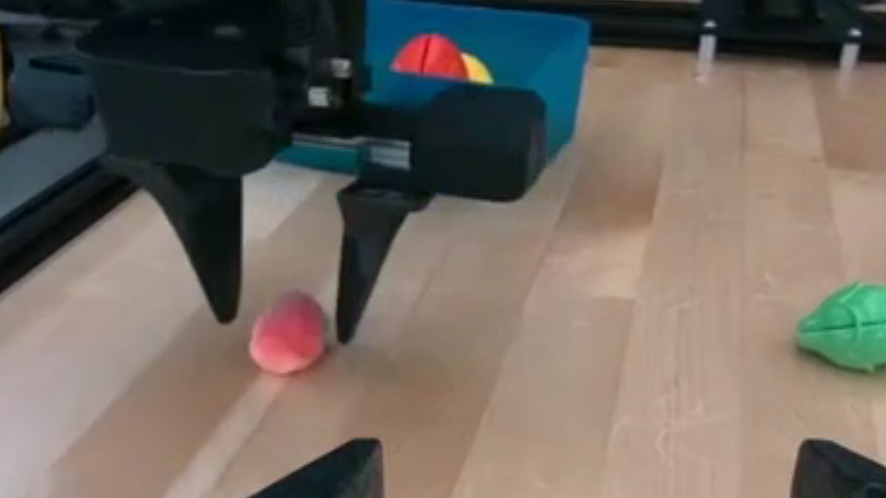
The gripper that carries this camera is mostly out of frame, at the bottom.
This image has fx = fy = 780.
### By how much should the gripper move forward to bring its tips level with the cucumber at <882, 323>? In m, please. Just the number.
0.181

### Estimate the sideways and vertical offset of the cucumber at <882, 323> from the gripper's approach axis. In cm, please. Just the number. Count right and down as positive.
12.5, 3.9

